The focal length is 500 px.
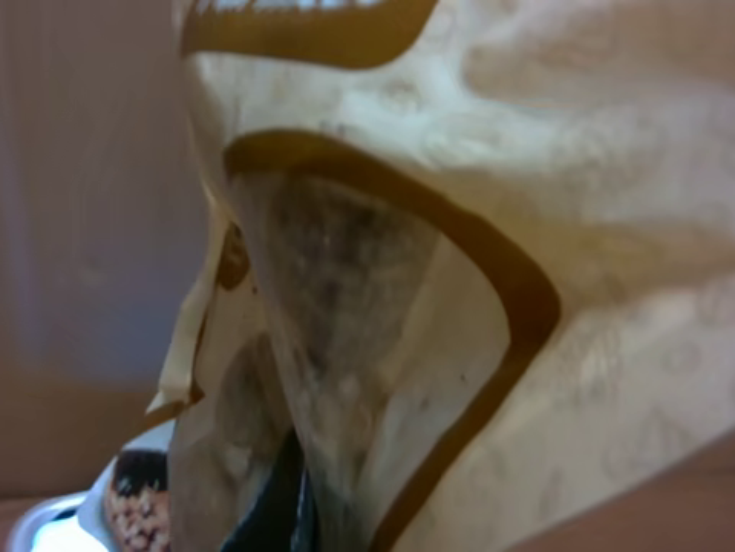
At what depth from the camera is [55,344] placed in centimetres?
32.4

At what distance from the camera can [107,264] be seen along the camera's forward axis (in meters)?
0.30

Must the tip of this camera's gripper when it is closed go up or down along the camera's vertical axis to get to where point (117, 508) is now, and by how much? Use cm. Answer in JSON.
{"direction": "down", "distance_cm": 3.9}

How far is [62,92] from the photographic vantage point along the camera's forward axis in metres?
0.25

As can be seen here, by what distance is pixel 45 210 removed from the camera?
280 millimetres

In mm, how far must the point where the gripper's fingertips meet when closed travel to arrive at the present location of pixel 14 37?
269

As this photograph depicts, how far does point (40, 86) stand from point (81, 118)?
0.02 metres

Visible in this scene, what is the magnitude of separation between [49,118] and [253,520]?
0.28 meters

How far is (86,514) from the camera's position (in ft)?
0.51

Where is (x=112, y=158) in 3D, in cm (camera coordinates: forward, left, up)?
(27.2, 14.5, 6.6)

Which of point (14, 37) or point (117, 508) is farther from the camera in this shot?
point (14, 37)

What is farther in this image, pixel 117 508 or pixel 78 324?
pixel 78 324

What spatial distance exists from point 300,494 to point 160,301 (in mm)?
286

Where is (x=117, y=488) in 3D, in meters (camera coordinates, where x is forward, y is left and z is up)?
(0.153, 0.080, -0.068)

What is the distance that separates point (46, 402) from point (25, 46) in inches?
9.48

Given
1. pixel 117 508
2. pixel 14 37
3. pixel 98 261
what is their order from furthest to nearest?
1. pixel 98 261
2. pixel 14 37
3. pixel 117 508

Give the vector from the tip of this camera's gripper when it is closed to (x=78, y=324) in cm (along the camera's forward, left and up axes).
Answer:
(22.5, 18.7, 0.2)

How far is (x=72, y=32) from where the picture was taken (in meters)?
0.24

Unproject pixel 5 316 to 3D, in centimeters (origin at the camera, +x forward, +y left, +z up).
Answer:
(30.9, 23.7, -2.7)

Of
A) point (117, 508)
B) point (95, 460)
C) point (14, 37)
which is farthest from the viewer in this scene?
point (95, 460)

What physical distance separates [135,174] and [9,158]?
0.07m

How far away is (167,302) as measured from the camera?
0.32m

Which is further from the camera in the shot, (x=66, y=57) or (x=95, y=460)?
(x=95, y=460)

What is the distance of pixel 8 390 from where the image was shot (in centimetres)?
33.5

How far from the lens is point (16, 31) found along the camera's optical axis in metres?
0.23

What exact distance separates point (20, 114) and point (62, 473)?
0.28 m
